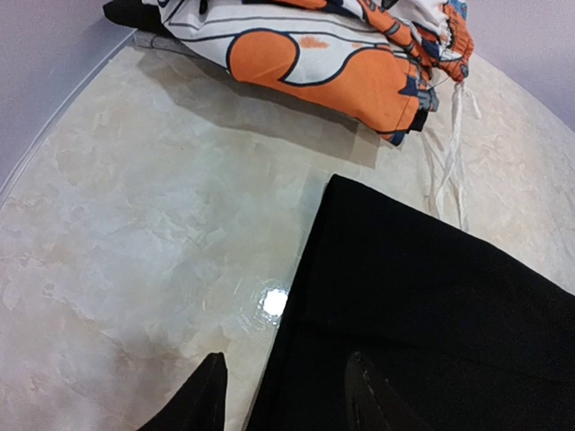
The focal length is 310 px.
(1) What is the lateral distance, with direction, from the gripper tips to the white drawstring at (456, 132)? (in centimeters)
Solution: Maybe 13.6 centimeters to the right.
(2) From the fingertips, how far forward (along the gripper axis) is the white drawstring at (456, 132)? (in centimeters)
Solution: Estimated 15.8 centimeters.
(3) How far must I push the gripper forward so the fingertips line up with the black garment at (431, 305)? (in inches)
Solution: Looks like 3.1 inches.
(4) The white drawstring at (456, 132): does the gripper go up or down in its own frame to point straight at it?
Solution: Go up.
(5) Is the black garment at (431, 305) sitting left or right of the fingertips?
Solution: Confirmed: right.
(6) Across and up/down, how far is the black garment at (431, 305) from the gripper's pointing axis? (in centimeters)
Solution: It's 9.8 centimeters to the right and 4.9 centimeters down.
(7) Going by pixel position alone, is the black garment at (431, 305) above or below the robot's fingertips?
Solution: The black garment at (431, 305) appears above the robot's fingertips in the picture.
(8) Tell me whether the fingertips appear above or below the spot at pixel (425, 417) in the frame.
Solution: In the frame, the fingertips are above the spot at pixel (425, 417).
